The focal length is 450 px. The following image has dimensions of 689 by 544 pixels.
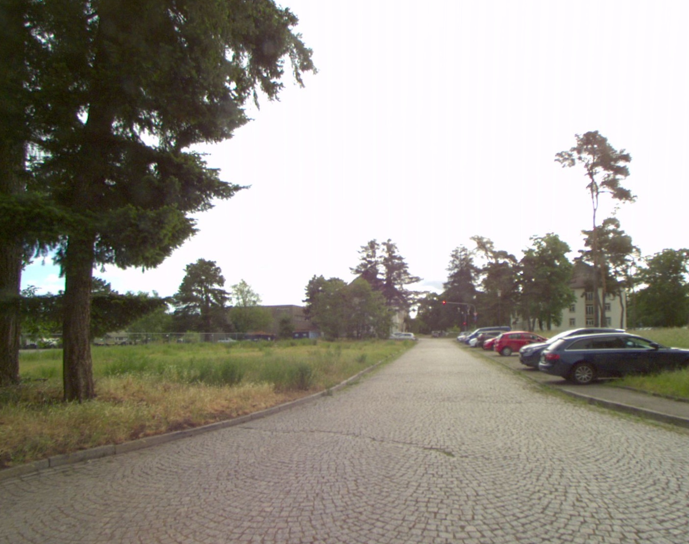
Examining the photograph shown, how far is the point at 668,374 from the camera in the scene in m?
11.0

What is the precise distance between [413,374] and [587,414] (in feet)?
27.8

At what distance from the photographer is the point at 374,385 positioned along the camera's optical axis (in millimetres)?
14298

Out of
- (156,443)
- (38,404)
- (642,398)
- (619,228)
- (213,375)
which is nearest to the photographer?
(156,443)

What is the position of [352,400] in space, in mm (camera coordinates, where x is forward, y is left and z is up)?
(11301, -245, -3376)

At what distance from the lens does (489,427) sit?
7.31m

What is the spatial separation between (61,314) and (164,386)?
187 inches

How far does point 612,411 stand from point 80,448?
952 cm

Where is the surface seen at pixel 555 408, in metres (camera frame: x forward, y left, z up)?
(9.21, -4.62, -2.97)

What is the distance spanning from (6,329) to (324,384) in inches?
291

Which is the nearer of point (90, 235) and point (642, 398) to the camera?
point (90, 235)

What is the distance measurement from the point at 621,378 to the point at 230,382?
1103 cm

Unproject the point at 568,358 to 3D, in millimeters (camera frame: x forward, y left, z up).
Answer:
(12249, -6408, -2493)

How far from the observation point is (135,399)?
9.40m

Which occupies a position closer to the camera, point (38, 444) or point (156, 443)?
point (38, 444)

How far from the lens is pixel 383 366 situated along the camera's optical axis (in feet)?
72.7

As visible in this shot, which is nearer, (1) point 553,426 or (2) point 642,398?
(1) point 553,426

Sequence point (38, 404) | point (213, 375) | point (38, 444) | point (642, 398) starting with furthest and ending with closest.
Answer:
1. point (213, 375)
2. point (642, 398)
3. point (38, 404)
4. point (38, 444)

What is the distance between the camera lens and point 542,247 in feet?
250

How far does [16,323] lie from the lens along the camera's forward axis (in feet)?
27.1

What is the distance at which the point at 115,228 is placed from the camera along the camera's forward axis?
718 centimetres

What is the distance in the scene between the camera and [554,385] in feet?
42.6

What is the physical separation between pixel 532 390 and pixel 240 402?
26.9 ft
